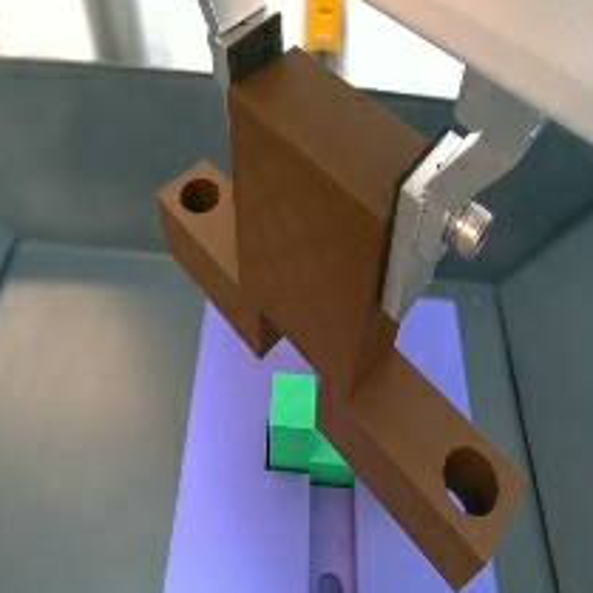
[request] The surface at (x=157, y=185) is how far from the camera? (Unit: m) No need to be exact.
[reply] It's about 0.45 m away.
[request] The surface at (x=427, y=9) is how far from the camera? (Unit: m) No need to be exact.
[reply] It's about 0.08 m away.
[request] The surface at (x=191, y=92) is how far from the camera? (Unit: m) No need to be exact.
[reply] It's about 0.40 m away.
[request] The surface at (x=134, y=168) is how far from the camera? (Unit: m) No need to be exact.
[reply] It's about 0.44 m away.
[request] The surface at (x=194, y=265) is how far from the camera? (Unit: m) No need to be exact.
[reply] It's about 0.22 m away.
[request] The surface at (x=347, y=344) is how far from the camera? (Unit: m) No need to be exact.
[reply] It's about 0.15 m away.
